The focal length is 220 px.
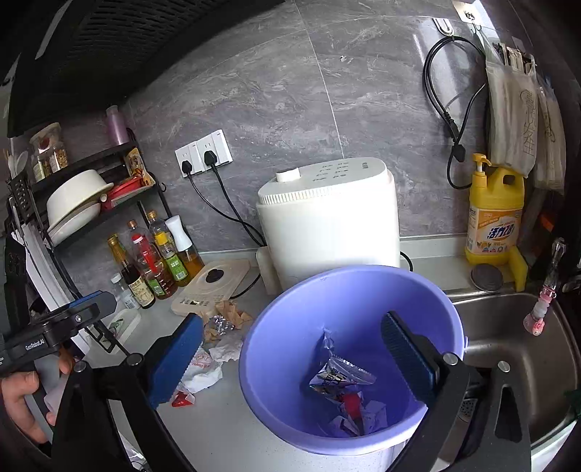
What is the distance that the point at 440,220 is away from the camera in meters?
0.421

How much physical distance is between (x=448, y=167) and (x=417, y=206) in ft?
0.420

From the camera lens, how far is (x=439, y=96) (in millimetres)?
282

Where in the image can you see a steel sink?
(515, 348)

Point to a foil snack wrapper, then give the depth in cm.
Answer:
(339, 374), 23.8 cm

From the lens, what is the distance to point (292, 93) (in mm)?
380

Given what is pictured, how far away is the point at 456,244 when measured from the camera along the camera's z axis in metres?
0.419

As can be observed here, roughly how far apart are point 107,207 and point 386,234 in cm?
62.6

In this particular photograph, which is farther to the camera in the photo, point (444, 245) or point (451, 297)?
point (444, 245)

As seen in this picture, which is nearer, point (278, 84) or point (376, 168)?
point (376, 168)

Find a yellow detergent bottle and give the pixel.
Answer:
(494, 214)

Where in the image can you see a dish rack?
(101, 226)

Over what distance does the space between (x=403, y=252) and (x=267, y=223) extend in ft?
1.158

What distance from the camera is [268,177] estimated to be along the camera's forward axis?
0.503 m

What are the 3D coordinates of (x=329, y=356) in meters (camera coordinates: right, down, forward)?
(0.050, 0.139, 0.261)

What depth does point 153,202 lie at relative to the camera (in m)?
0.654

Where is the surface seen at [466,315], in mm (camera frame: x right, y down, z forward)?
(334, 126, 311)

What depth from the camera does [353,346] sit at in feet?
0.911

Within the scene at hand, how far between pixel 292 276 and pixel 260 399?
19.4cm

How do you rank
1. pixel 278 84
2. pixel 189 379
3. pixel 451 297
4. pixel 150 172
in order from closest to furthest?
pixel 189 379 → pixel 451 297 → pixel 278 84 → pixel 150 172

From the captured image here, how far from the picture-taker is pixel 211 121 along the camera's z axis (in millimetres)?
456
